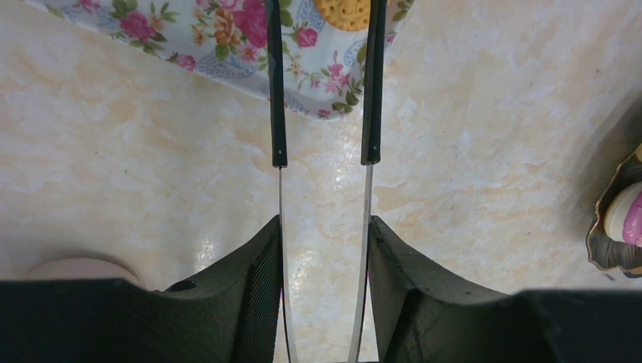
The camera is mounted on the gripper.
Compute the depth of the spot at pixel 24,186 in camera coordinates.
20.9 cm
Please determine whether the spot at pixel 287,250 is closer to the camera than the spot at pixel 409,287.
nope
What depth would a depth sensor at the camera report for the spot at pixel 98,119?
19.9 cm
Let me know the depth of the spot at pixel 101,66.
18.5 cm
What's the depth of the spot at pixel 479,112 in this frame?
26.4 cm
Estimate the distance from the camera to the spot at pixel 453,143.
27.5 cm
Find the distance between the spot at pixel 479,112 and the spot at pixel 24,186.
32.9 cm
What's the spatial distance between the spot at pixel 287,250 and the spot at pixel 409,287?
22.7 cm
